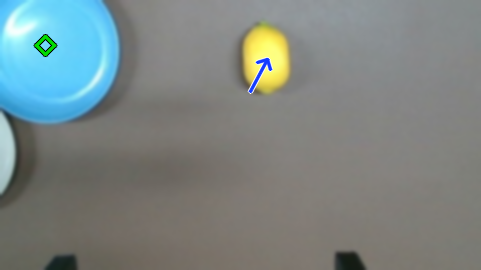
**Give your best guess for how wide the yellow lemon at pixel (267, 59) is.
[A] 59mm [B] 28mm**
A

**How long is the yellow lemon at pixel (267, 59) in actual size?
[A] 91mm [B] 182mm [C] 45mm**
A

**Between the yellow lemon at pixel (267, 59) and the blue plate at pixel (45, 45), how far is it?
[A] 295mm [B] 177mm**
A

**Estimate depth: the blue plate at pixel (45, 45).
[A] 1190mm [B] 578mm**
B

